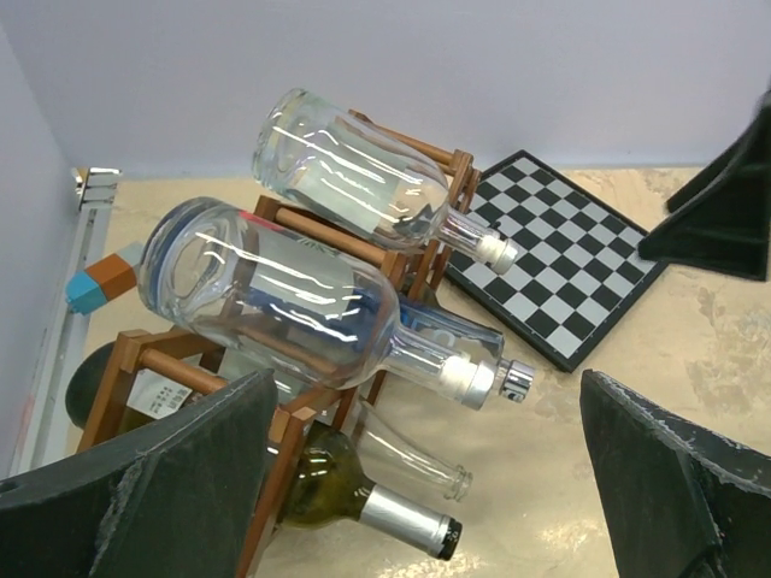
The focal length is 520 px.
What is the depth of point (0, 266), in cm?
52.6
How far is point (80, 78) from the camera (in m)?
0.641
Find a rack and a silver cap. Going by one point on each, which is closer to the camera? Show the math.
Rack: pixel (156, 352), depth ≈ 31.8 cm
Silver cap: pixel (517, 372), depth ≈ 44.9 cm
Compare the depths: 31.8 < 44.9
Closer: rack
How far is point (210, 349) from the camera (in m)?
0.400
